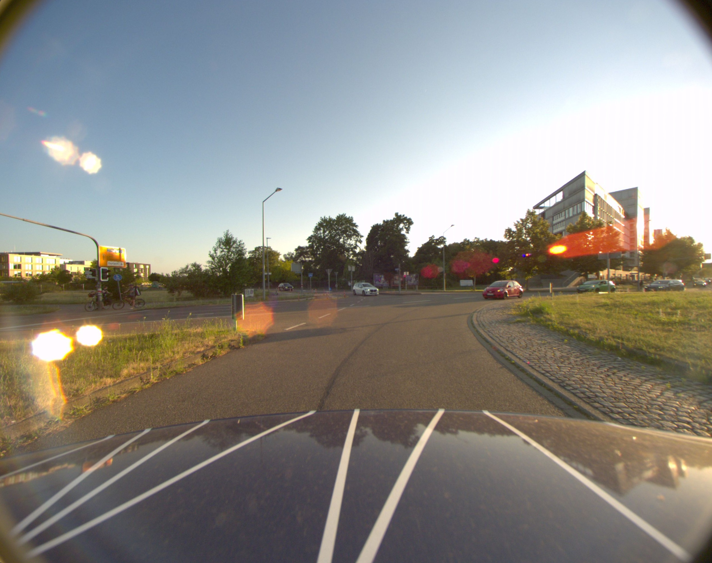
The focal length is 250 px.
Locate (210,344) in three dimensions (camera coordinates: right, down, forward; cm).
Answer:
(-365, 149, 619)

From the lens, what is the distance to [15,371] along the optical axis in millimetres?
3846

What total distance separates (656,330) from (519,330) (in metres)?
2.92

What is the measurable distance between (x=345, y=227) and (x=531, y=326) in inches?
2322

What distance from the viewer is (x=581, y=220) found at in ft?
134

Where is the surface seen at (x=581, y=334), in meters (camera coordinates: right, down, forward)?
(5.58, 1.26, 6.24)

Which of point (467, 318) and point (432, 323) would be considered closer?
point (432, 323)

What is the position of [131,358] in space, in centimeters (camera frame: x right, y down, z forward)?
(-465, 151, 515)

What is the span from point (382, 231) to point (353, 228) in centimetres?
1593

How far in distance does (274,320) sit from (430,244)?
65556 millimetres

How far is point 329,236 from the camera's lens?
6309 cm

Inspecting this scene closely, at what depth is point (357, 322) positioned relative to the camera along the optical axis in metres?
10.4

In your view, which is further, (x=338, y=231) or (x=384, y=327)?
(x=338, y=231)

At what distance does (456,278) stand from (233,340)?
70.0 m

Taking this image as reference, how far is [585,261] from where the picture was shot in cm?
3739

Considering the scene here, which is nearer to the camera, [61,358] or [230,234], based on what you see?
[61,358]

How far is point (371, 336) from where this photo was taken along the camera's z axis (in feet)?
24.9

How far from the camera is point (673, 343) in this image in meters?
5.00

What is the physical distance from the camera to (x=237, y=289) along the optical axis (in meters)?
30.1

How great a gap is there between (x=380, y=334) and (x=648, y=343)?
5.85m

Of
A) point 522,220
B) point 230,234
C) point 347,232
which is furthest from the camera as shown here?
point 347,232

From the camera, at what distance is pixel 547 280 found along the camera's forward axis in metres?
61.6

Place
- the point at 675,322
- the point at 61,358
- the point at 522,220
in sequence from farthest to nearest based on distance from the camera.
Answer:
the point at 522,220 → the point at 675,322 → the point at 61,358
